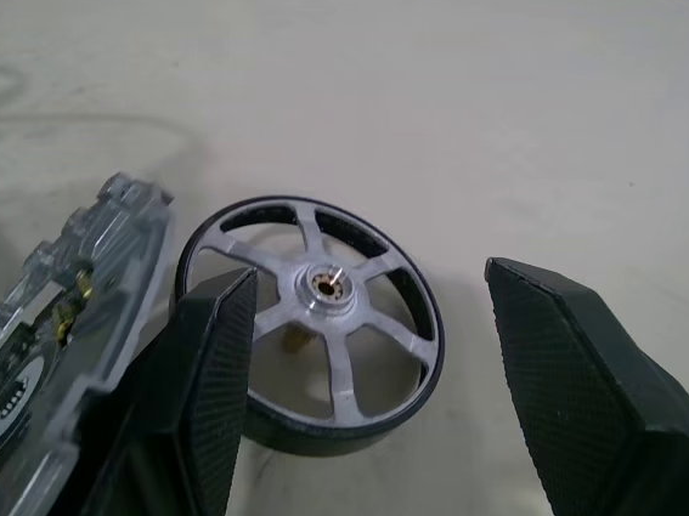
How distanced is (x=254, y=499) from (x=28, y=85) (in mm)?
209

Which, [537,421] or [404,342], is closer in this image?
[537,421]

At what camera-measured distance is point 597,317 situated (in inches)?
2.82

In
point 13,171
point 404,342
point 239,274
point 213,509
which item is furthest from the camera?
point 13,171

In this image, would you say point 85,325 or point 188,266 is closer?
point 85,325

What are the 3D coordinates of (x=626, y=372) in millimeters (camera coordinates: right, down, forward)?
(36, 15, 63)

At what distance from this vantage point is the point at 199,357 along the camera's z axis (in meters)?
0.065

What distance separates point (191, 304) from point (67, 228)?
0.182 feet

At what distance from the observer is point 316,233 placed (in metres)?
0.143

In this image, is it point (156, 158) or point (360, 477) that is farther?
point (156, 158)

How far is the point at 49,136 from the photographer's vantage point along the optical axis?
0.190 metres

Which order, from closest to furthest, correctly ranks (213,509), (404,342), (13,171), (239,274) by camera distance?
(213,509) < (239,274) < (404,342) < (13,171)

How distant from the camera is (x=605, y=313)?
7.2cm

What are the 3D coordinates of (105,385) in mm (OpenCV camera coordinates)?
(-32, 17, 63)

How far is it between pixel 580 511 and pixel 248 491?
0.075m

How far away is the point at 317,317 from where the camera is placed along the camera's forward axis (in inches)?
4.80

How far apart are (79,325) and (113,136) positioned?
13.9 centimetres

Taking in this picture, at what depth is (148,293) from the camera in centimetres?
7.7

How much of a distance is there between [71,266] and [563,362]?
0.325 ft

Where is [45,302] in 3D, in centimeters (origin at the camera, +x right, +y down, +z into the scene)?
(-6.8, 1.0, 10.6)

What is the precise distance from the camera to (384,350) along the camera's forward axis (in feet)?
0.467

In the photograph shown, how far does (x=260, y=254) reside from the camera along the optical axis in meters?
0.131

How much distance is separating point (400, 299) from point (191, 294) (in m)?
0.084
